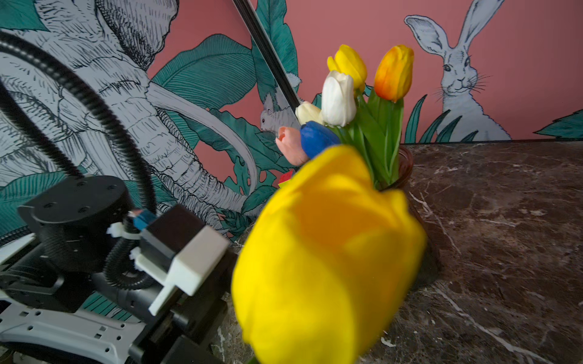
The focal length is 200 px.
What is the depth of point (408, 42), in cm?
47.3
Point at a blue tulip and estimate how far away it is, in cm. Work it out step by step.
Position in the image: (318, 138)
Endpoints: (301, 145), (329, 129)
Size in the image = √((329 − 301)² + (145 − 129)²) = 32 px
True size ≈ 3.0 cm
Distance = focal length × true size ÷ size in the image = 200 × 3.0 ÷ 32 = 18.8 cm
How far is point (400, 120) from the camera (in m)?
0.232
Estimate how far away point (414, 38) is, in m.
0.460
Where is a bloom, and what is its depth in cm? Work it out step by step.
Position in the image: (393, 79)
Endpoints: (378, 67), (411, 78)
Size in the image = √((411 − 378)² + (78 − 67)²) = 35 px
True size ≈ 3.2 cm
Distance = focal length × true size ÷ size in the image = 200 × 3.2 ÷ 35 = 18.3 cm
